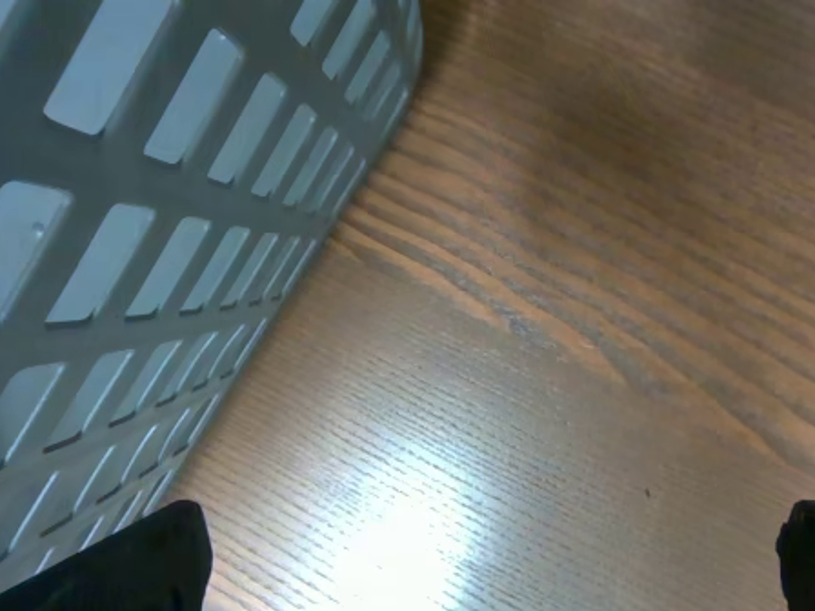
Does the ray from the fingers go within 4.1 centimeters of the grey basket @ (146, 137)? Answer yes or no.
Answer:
no
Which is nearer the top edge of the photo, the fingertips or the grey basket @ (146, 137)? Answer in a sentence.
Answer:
The grey basket @ (146, 137) is closer to the top edge than the fingertips.
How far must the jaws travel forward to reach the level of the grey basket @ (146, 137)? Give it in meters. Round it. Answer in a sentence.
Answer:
The approach-axis offset between the TCP and the grey basket @ (146, 137) is 0.05 meters.
